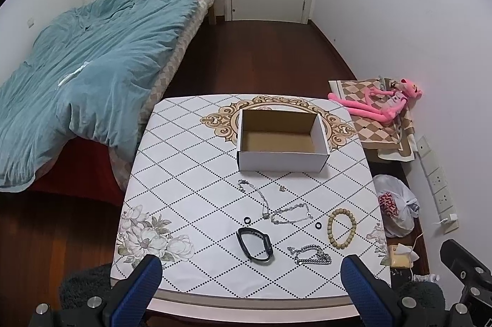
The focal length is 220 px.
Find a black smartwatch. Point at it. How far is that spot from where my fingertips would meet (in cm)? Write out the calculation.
Where the fingertips would meet: pixel (249, 249), depth: about 13.1 cm
Black smartwatch: pixel (245, 230), depth: about 40.4 cm
Ahead = object depth - fingertip depth = 40.4 - 13.1 = 27.3 cm
Right of the fingertips: about -0.8 cm
Down from the fingertips: about 3.7 cm
Total distance = sqrt(ahead^2 + right^2 + down^2) = sqrt(27.3^2 + (-0.8)^2 + 3.7^2) = 27.6 cm
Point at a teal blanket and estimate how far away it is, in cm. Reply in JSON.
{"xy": [127, 34], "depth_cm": 59.0}
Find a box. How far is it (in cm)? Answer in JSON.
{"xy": [286, 141], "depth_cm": 50.2}
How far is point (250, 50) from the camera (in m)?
1.51
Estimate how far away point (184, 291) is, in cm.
35.2
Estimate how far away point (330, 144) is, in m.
0.51
